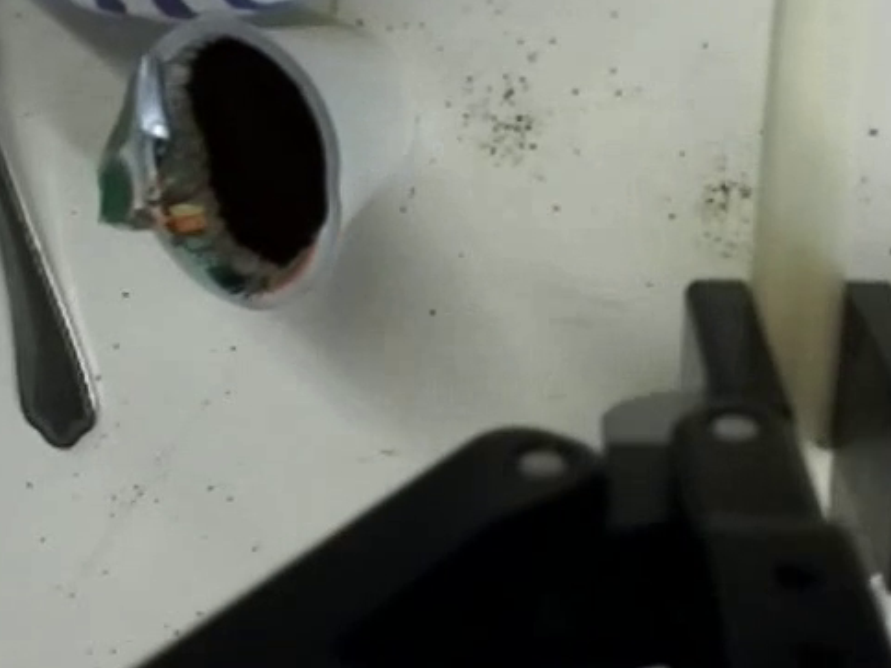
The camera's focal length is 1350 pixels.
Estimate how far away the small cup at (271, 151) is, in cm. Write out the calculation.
Actual span ≈ 4.7 cm
Opposite edges: (140, 66), (361, 209)
Span in pixels = √((361 - 140)² + (209 - 66)²) = 263 px
Depth = focal length × actual span / span in pixels = 1350 × 4.7 / 263 = 24.1 cm
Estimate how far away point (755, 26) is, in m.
0.256
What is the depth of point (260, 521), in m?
0.335
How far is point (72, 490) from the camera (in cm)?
35.1
